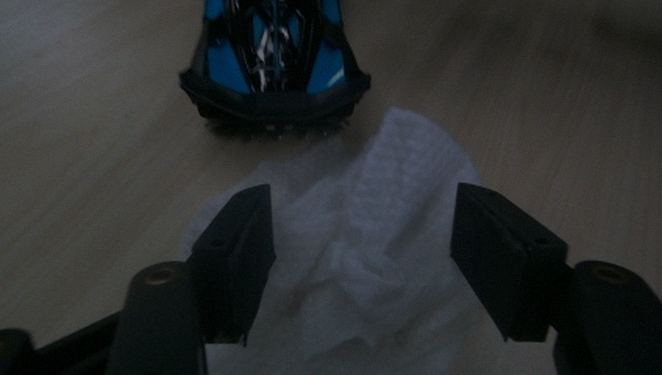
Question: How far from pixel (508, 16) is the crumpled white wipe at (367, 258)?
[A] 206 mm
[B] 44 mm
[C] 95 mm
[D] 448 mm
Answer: A

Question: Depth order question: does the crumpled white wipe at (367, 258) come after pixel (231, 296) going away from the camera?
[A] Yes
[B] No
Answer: A

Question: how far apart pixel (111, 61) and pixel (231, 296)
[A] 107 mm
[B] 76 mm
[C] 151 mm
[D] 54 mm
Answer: C

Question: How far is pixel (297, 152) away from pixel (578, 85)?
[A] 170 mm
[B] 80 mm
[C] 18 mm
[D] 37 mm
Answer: A

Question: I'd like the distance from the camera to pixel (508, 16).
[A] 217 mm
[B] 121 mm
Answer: A

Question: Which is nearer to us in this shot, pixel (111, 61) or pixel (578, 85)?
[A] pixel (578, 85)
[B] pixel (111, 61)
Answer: B

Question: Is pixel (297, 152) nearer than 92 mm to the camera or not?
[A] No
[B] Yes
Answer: A

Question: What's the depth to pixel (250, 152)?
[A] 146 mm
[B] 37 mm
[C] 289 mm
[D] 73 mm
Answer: A

